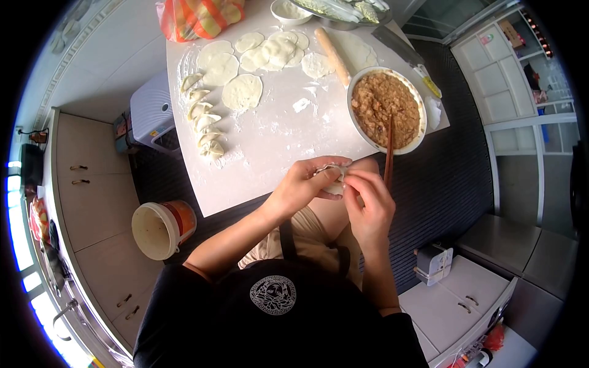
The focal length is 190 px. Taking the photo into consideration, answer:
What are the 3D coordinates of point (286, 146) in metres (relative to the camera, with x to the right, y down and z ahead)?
(-0.026, -0.095, 0.432)

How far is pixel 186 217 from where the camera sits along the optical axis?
3.069 feet

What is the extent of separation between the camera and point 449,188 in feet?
3.82

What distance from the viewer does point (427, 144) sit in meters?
1.18

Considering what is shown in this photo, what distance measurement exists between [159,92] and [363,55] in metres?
0.80

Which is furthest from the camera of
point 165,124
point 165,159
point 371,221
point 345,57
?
point 165,159

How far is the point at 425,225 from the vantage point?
44.26 inches

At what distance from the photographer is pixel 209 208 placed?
1.415 ft

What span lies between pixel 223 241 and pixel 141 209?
33.27 inches

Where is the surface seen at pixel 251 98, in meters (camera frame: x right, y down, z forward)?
(-0.112, -0.215, 0.416)

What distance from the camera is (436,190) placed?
1.15 m

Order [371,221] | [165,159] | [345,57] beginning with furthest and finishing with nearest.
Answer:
1. [165,159]
2. [345,57]
3. [371,221]

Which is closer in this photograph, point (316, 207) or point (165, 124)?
point (316, 207)

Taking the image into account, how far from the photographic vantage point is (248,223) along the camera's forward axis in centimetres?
26.5

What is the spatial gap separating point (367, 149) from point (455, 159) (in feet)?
4.62

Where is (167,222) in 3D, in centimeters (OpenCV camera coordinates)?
(-62.2, 16.5, 73.4)

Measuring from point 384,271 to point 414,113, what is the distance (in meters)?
0.38

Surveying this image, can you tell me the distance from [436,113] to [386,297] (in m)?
0.51

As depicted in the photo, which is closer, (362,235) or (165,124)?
(362,235)

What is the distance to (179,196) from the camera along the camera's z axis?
3.737 feet

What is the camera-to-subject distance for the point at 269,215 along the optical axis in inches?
10.05

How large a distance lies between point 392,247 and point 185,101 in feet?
4.37
